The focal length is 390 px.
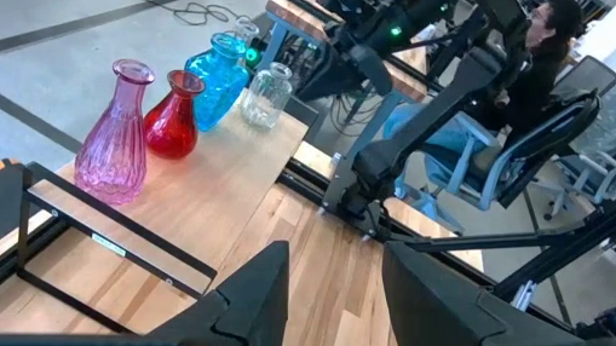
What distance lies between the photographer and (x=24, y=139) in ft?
5.315

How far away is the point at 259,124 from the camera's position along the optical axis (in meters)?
0.644

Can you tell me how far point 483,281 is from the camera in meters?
0.844

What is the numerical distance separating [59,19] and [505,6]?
261.9 cm

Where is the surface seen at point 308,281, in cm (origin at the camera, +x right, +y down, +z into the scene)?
(0.0, 18.2, 64.9)

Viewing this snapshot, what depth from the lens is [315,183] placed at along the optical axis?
33.00 inches

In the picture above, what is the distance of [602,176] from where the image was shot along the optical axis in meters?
3.470

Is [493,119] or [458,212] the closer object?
[493,119]

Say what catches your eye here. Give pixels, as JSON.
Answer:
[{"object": "clear vase", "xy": [265, 94]}]

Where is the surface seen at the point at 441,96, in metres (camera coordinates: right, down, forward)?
(0.230, -0.132, 0.683)

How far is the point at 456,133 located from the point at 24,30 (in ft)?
7.711

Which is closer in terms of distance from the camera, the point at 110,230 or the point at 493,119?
the point at 110,230

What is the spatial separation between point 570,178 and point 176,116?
4.128 metres

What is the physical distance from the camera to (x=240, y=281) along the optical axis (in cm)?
7.7

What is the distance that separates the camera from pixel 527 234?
2.400 feet

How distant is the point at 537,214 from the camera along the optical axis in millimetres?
3431

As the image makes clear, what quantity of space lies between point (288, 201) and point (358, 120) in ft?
7.720

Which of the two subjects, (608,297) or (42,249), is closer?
(42,249)
